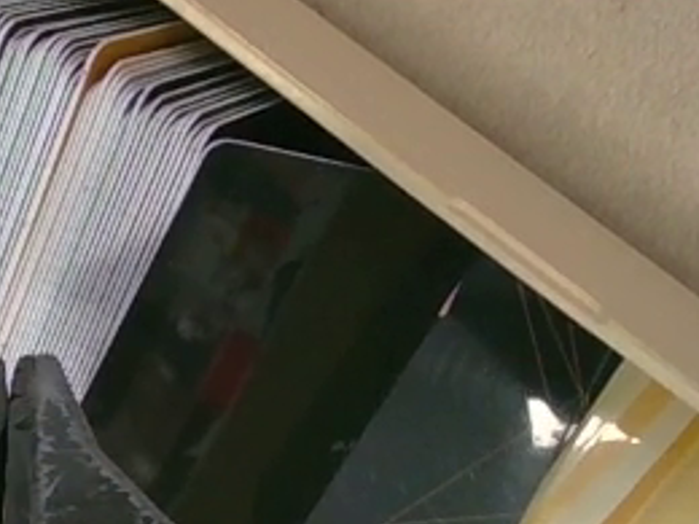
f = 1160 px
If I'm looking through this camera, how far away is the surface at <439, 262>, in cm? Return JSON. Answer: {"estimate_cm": 18.3}
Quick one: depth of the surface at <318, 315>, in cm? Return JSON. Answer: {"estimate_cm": 16.9}
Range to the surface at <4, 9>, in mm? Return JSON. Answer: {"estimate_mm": 147}
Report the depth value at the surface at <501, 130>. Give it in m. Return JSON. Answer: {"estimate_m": 0.197}
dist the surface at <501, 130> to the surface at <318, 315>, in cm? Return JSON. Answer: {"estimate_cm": 5.0}
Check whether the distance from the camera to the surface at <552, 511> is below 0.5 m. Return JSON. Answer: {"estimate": true}
